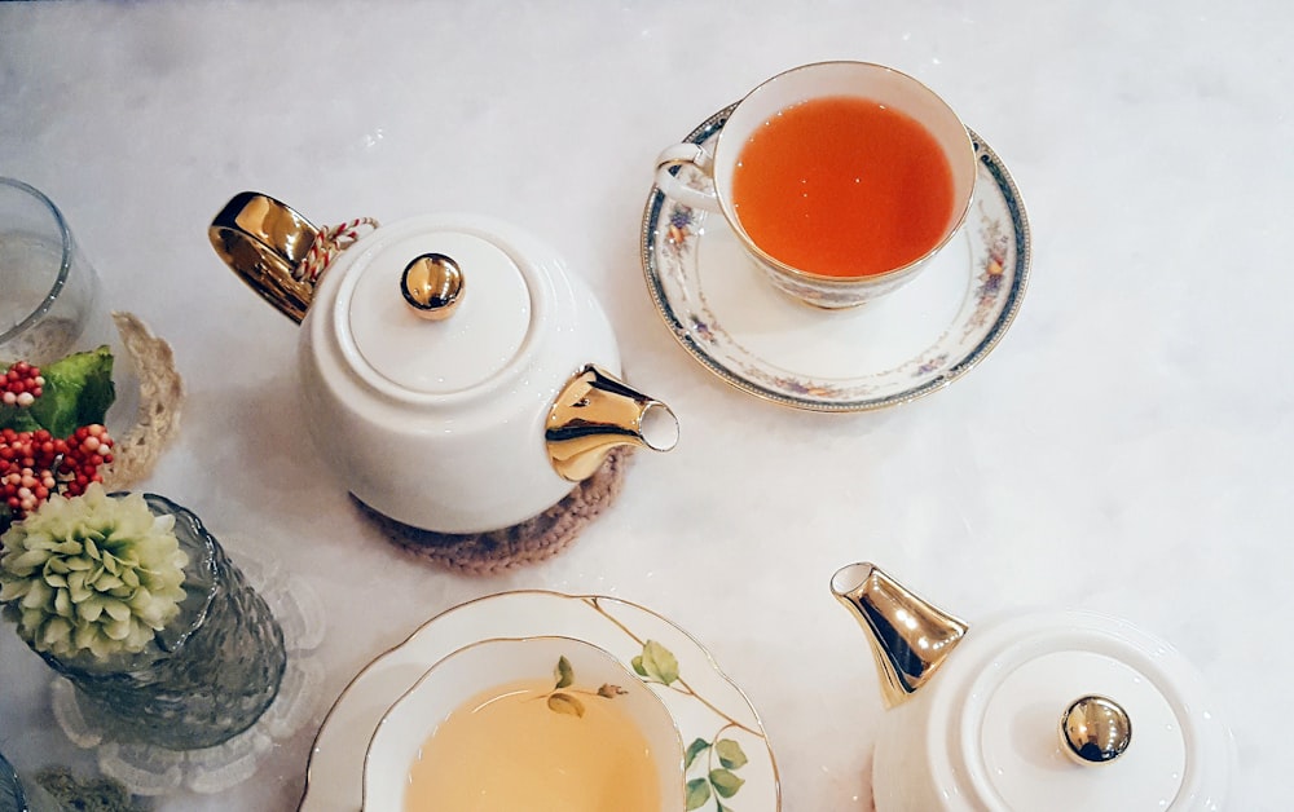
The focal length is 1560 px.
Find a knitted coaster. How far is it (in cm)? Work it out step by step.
Position in the image: (518, 535)
Opposite edges: (401, 548), (619, 494)
Span in pixels = sqrt((619 - 401)^2 + (548 - 494)^2) = 225 px
Real span ≈ 9.0 cm
Distance = focal length * real span / span in pixels = 1560 * 9.0 / 225 = 62.4 cm
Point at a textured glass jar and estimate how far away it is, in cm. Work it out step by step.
Position in the image: (188, 657)
Opposite edges: (131, 740), (242, 574)
Span in pixels = sqrt((242 - 131)^2 + (740 - 574)^2) = 200 px
Real span ≈ 7.3 cm
Distance = focal length * real span / span in pixels = 1560 * 7.3 / 200 = 56.9 cm
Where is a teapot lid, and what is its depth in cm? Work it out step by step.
Position in the image: (434, 304)
Opposite edges: (320, 314), (542, 291)
Span in pixels = sqrt((542 - 320)^2 + (314 - 291)^2) = 223 px
Real span ≈ 7.9 cm
Distance = focal length * real span / span in pixels = 1560 * 7.9 / 223 = 55.3 cm
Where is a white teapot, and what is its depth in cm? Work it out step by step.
Position in the image: (445, 362)
Opposite edges: (212, 223), (670, 448)
Span in pixels = sqrt((670 - 212)^2 + (448 - 223)^2) = 510 px
Real span ≈ 18.3 cm
Distance = focal length * real span / span in pixels = 1560 * 18.3 / 510 = 56.0 cm
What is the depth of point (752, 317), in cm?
65.2
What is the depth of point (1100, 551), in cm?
62.4
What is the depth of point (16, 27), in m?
0.738
